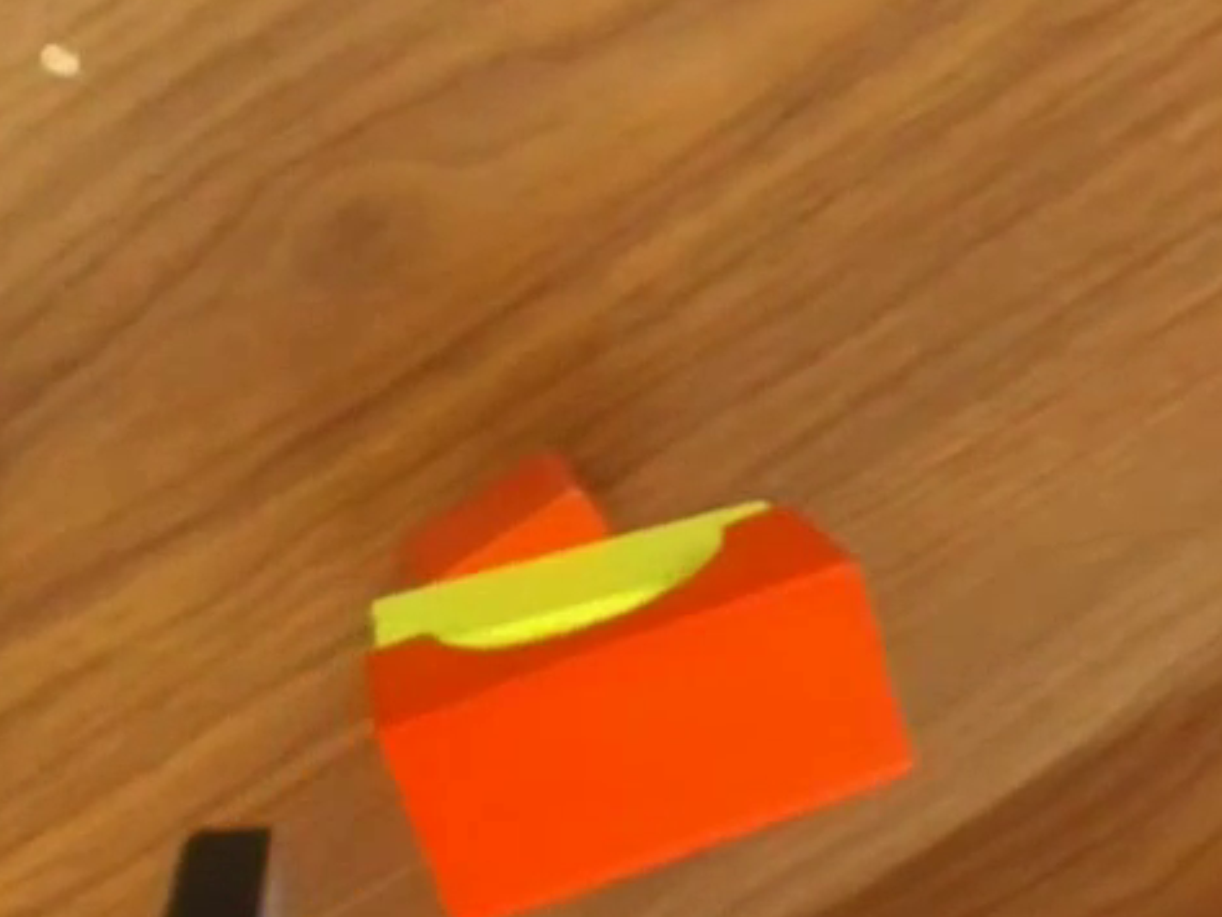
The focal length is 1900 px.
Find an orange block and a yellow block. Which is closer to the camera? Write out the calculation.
Orange block: at (611, 745), depth ~ 22.2 cm
Yellow block: at (611, 569), depth ~ 25.7 cm
Comparison: 22.2 < 25.7
Answer: orange block
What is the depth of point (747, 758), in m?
0.22
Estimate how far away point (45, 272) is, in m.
0.29
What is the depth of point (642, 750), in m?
0.22
